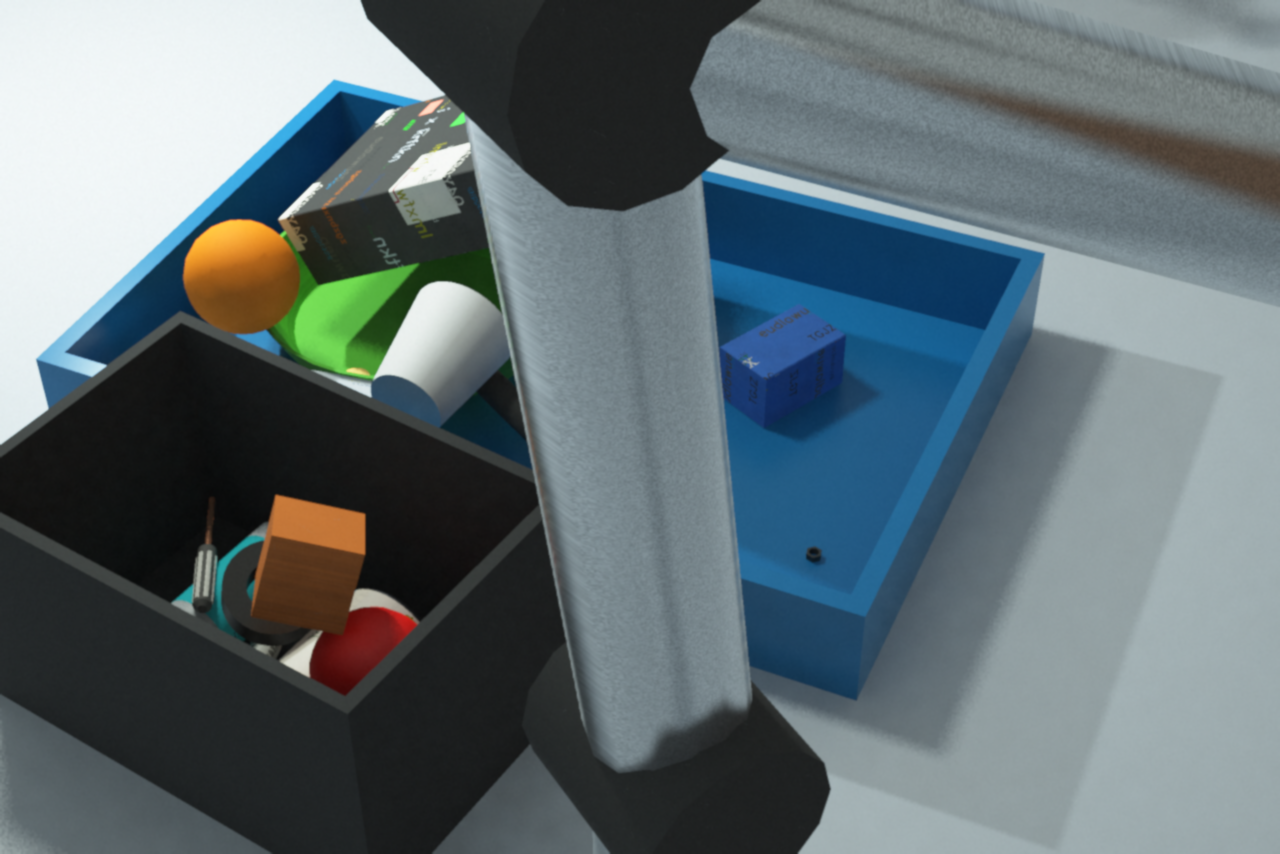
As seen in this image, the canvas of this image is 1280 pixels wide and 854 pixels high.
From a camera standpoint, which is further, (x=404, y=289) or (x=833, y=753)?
(x=404, y=289)

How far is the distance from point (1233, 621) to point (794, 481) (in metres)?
0.304

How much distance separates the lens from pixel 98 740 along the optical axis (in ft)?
3.939

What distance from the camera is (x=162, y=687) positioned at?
111.1 cm

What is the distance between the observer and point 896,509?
1.261 meters

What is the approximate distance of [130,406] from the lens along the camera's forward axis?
1239 mm

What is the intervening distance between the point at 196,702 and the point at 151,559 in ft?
0.783

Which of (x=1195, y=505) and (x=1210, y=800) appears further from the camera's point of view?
(x=1195, y=505)

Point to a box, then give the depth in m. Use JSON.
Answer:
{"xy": [782, 365], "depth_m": 1.410}

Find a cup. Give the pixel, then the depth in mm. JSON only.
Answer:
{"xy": [442, 353], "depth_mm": 1330}

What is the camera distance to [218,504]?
4.434ft

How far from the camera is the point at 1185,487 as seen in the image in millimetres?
1387

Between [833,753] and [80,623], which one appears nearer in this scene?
[80,623]

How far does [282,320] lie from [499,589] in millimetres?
468

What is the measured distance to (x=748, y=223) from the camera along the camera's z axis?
1.546 m

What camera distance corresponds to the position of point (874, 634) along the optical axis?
1236mm

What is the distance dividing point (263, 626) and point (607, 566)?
0.429 m

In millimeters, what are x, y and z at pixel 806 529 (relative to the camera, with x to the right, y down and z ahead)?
(112, 69, 1351)

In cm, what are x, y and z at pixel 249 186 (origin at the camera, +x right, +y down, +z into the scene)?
(-30.1, -18.6, 154.7)
